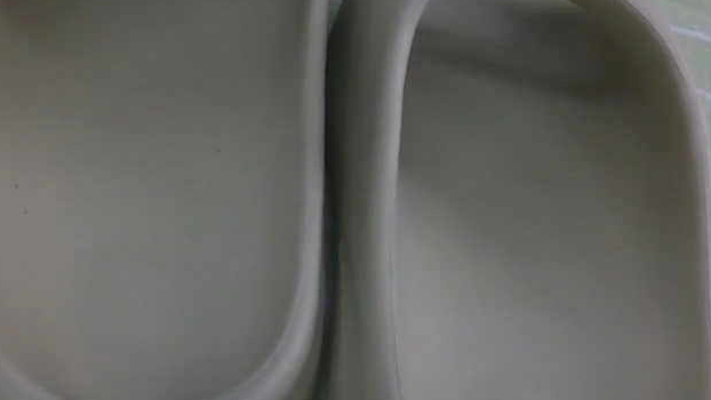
What is the distance between the camera and the beige slides located at (309,217)? (in inches) No need to be exact. Answer in a sentence. (Use 'n/a' if it's out of view.)
=> The beige slides located at (309,217) is at a depth of 9 inches.
If I'm looking through this camera, how far away is pixel (45,370)? (in inches) No need to be exact. Answer in a sentence.
=> From where the picture was taken, pixel (45,370) is about 8 inches away.
Of the two, pixel (278,13) and pixel (50,213), which one is farther back? Answer in a sentence.
=> From the camera's viewpoint, the farther of pixel (278,13) and pixel (50,213) is pixel (278,13).
